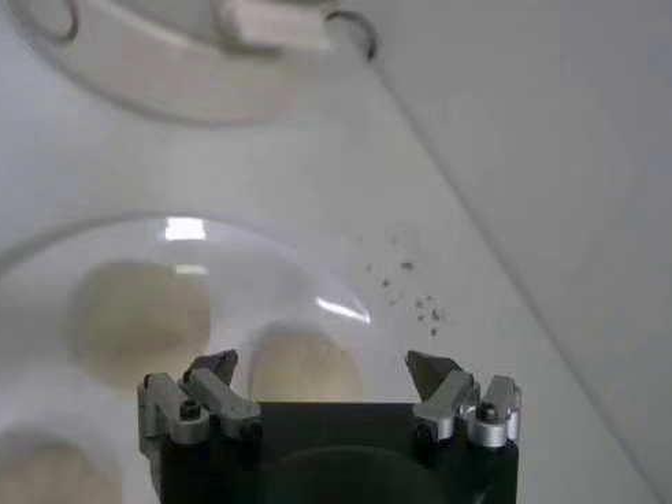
pixel of the baozi	column 304, row 363
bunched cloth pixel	no bunched cloth visible
line length the point at column 118, row 256 to the point at column 179, row 269	1.6in
